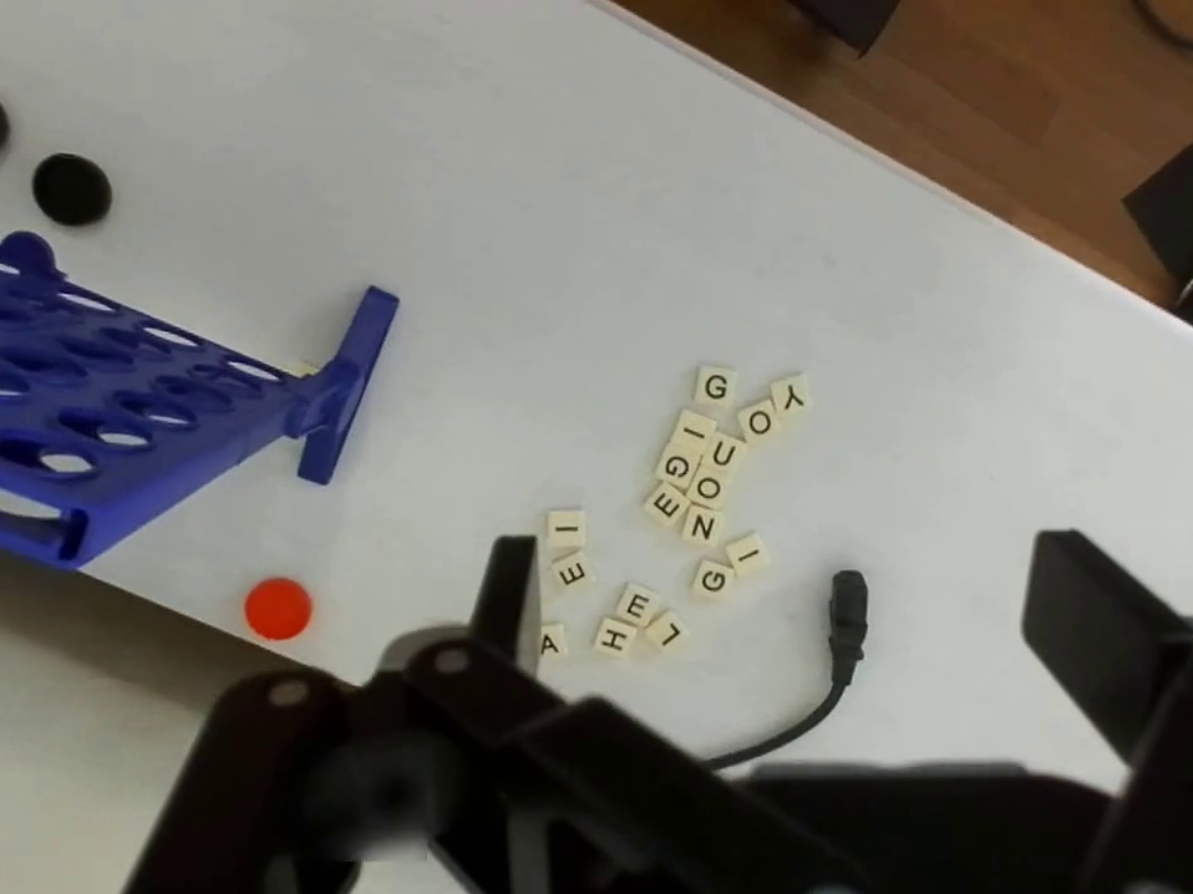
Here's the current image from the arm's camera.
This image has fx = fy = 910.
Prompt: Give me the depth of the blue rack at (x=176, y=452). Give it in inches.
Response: 11 in

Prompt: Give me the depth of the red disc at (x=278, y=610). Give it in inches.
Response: 18 in

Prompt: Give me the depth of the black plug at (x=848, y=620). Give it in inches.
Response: 18 in

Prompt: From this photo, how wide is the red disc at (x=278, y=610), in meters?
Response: 0.03 m

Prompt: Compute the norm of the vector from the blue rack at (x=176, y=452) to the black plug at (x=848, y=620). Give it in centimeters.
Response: 33 cm

